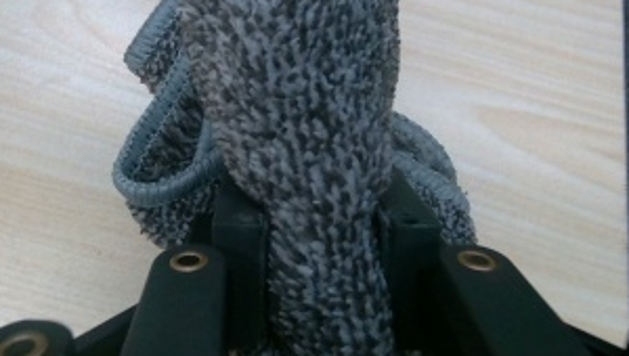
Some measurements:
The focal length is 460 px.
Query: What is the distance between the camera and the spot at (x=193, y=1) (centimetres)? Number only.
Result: 6.9
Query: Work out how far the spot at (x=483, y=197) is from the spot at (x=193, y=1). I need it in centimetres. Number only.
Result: 12.6
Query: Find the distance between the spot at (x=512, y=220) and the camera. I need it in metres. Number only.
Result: 0.163
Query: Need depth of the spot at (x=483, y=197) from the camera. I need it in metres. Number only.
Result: 0.163
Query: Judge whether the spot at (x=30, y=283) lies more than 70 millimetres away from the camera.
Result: Yep.
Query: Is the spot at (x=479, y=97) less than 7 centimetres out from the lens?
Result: Nope.
